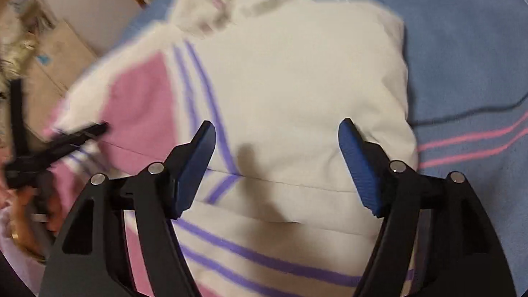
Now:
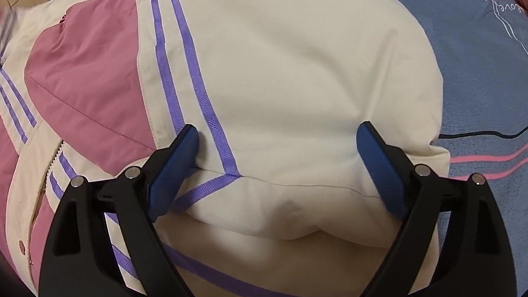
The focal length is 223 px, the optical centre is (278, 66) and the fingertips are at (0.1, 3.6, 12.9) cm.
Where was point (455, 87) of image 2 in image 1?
[448, 70]
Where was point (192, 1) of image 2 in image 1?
[206, 57]
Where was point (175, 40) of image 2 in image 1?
[200, 88]
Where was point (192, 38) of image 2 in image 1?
[212, 84]
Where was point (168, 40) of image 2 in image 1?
[194, 89]
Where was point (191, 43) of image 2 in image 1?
[213, 89]
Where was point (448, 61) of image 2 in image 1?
[441, 46]
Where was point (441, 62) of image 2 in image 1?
[433, 51]
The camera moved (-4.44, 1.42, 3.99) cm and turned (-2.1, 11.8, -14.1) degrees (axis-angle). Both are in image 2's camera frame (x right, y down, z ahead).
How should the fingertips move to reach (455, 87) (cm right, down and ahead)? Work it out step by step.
Match in image 1: (448, 70)
Lens distortion: too large to triangulate
Estimated depth ≈ 15.4 cm
Right of the camera ≈ 16.0 cm
Down from the camera ≈ 1.9 cm
From the fingertips = (right, down, depth) − fingertips = (16.0, 1.9, 15.4) − (0.1, 3.6, 12.9) = (15.9, -1.7, 2.5) cm
If I closed now, would that point be between the fingertips? no
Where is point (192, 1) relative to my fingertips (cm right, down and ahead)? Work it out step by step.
Match in image 1: (206, 57)
Lens distortion: too large to triangulate
Estimated depth ≈ 17.0 cm
Right of the camera ≈ -7.1 cm
Down from the camera ≈ -5.4 cm
From the fingertips = (right, down, depth) − fingertips = (-7.1, -5.4, 17.0) − (0.1, 3.6, 12.9) = (-7.2, -9.0, 4.1) cm
If I closed now, would that point be between the fingertips? no
